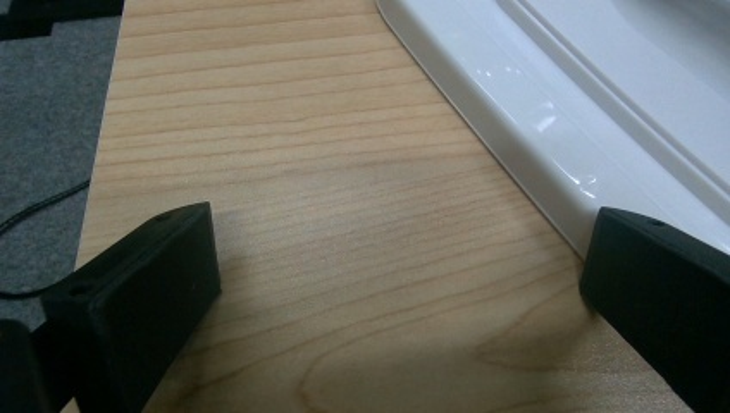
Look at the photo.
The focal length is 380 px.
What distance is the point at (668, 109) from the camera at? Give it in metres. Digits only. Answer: 0.121
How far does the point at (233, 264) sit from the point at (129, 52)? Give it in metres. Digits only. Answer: 0.091
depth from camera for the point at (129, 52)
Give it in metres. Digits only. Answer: 0.132
